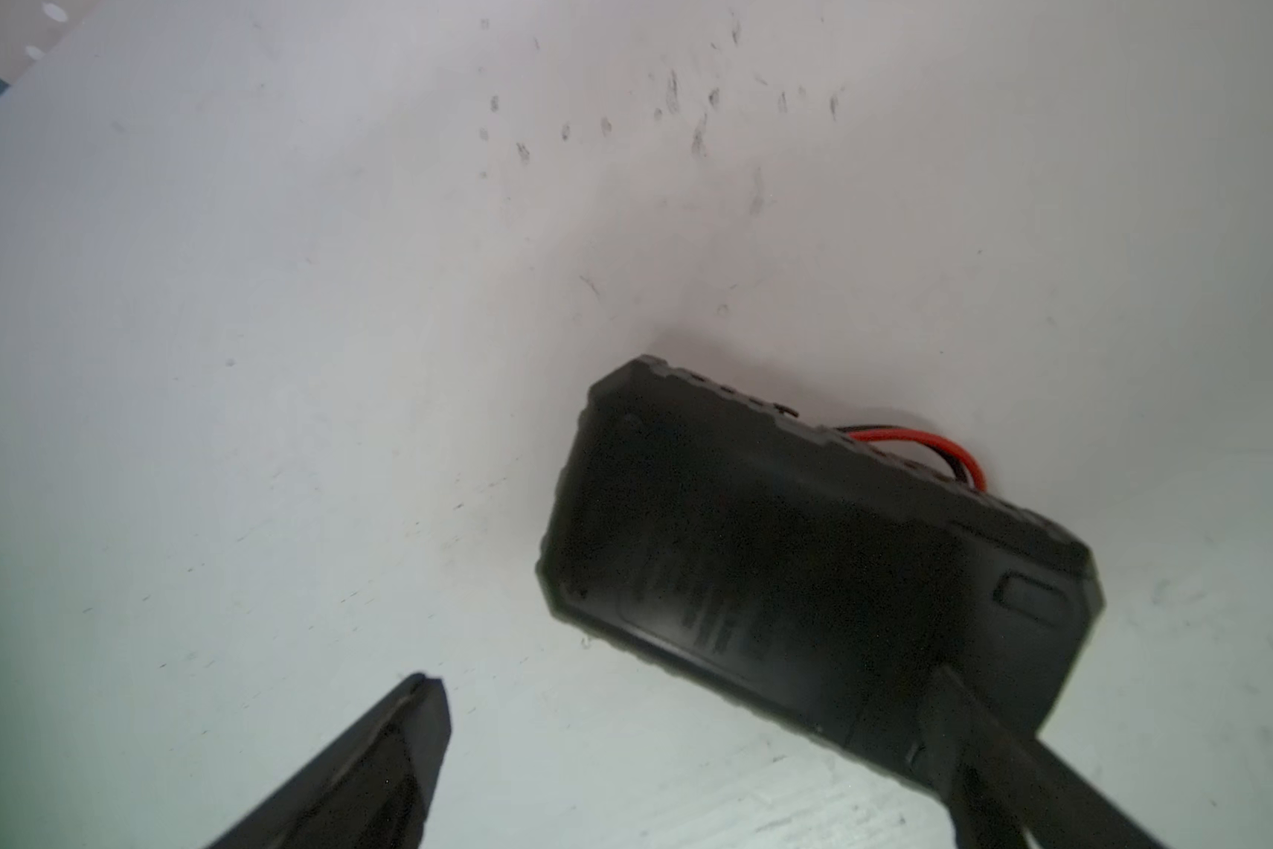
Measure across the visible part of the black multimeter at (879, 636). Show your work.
True size ≈ 7.9 cm
Edge pixels: (818, 739), (981, 469)
Size in the image = √((981 - 818)² + (739 - 469)²) = 315 px
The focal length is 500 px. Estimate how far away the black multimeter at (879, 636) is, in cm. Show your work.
Distance from the camera = focal length × true size / size in the image = 500 × 7.9 / 315 = 12.5 cm
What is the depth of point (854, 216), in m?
0.16
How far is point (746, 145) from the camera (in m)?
0.17
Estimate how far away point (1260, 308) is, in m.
0.13
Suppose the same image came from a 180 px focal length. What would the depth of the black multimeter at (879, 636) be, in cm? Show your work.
Distance from the camera = focal length × true size / size in the image = 180 × 7.9 / 315 = 4.5 cm
